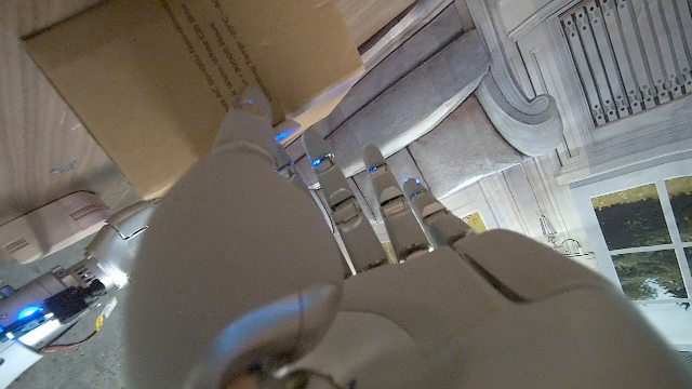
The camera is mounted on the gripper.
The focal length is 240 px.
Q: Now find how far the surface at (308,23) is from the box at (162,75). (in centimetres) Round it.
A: 9 cm or so.
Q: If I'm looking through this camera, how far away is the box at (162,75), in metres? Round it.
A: It's 0.13 m away.
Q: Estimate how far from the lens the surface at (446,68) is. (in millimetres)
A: It's about 473 mm away.
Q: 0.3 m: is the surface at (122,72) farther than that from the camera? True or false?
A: false
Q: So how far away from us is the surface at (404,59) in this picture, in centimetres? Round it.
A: 49 cm.
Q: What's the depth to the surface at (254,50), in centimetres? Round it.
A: About 14 cm from the camera.
